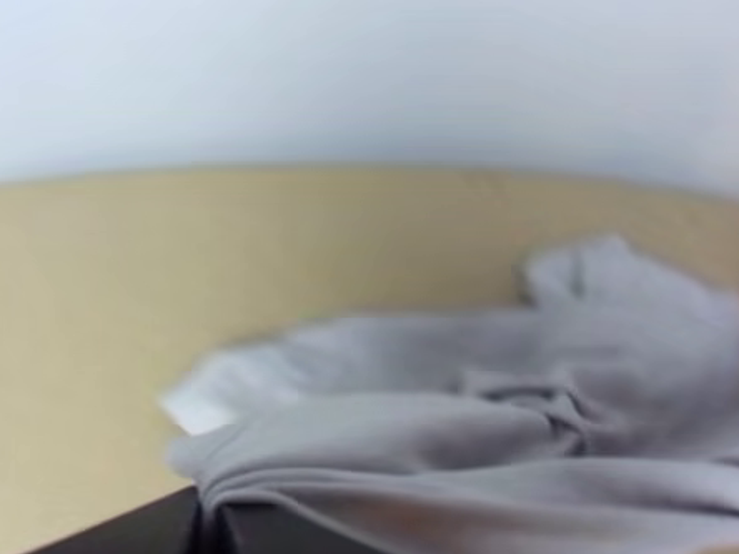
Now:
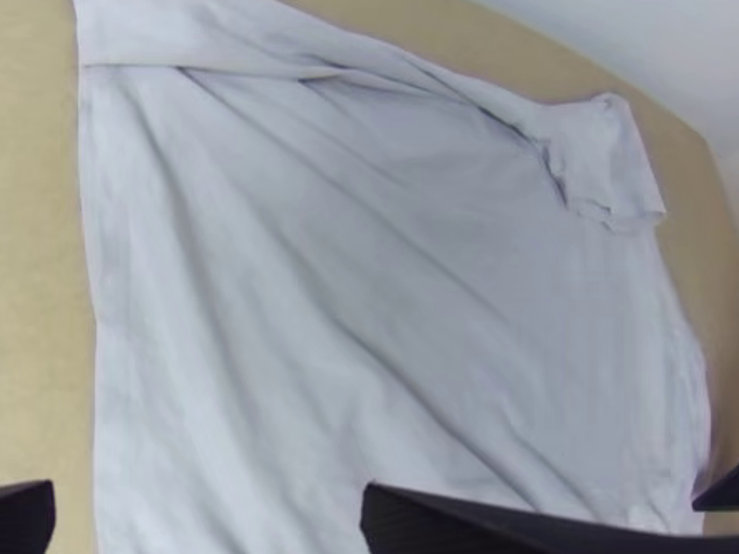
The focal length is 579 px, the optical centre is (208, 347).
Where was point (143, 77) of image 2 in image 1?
[195, 403]
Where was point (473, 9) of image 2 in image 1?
[529, 181]
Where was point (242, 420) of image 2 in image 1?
out of view
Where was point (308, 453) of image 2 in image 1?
out of view
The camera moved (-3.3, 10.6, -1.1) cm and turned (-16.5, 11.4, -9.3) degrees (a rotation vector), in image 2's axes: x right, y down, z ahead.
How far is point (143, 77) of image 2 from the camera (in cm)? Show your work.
Match in image 1: (195, 403)
Lens distortion: too large to triangulate
Depth ≈ 35.3 cm
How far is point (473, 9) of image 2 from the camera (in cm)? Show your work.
Match in image 1: (529, 181)
Lens distortion: too large to triangulate
Depth ≈ 49.0 cm
